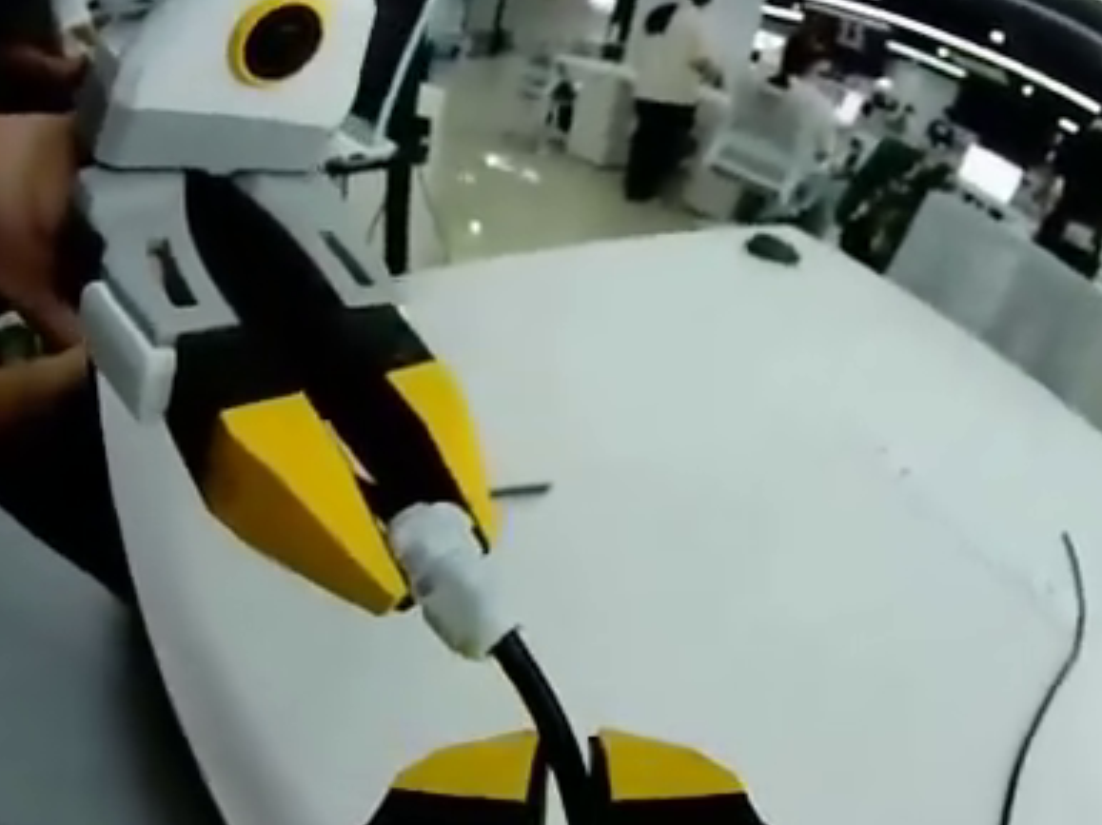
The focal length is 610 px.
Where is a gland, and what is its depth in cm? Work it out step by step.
Position in the image: (438, 572)
Edges: (414, 504), (489, 655)
Size in the image = √((489 - 414)² + (655 - 504)²) = 169 px
True size ≈ 3.3 cm
Depth = focal length × true size / size in the image = 610 × 3.3 / 169 = 11.9 cm
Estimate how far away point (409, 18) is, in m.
0.472
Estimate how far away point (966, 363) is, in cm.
77.1
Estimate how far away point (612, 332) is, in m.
0.614
